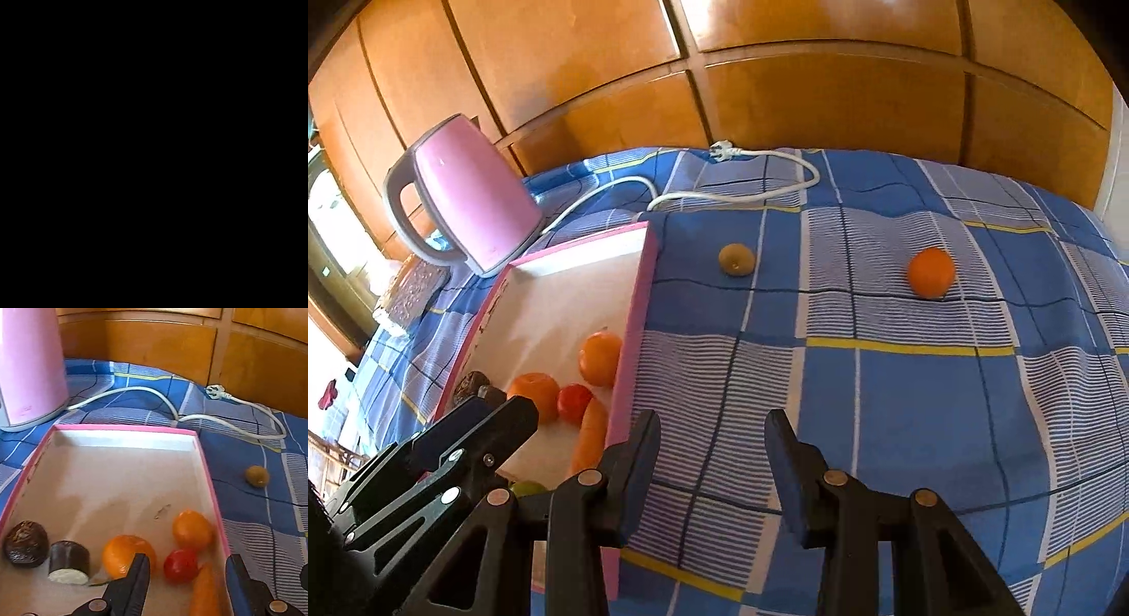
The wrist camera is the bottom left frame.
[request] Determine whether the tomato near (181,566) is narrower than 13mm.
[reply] no
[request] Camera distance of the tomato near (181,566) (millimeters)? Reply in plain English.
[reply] Seen from the camera, the tomato near (181,566) lies at a depth of 167mm.
